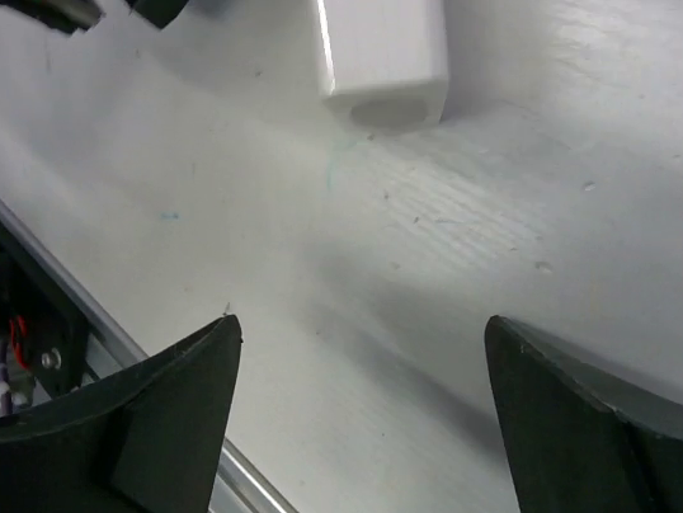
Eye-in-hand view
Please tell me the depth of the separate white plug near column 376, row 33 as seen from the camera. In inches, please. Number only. 4.3
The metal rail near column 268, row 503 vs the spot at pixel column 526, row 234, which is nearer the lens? spot at pixel column 526, row 234
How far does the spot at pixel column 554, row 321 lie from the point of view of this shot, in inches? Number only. 5.4
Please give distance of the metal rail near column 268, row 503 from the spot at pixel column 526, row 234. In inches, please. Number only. 6.7
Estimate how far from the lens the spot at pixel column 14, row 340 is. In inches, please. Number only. 13.8
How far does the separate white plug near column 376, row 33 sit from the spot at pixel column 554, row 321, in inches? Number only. 3.5
